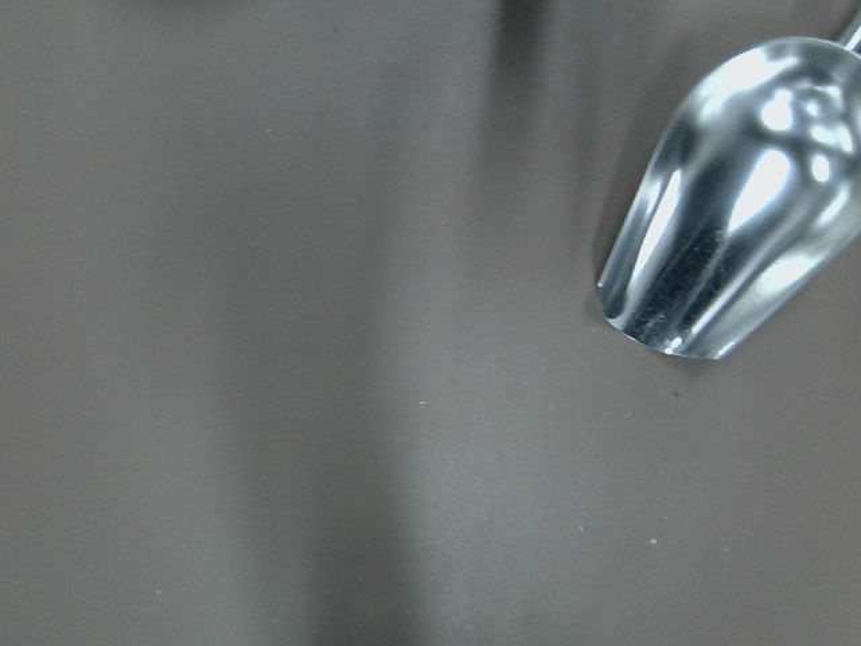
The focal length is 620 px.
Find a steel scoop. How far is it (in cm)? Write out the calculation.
Pixel: (745, 205)
Opposite edges: (684, 354), (825, 41)
Span in the image = √((825 - 684)² + (354 - 41)²) = 343 px
Real span ≈ 14.8 cm
Distance = focal length · real span / span in the image = 620 · 14.8 / 343 = 26.8 cm
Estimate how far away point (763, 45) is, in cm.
29.7
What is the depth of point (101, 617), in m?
0.341
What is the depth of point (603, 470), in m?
0.324
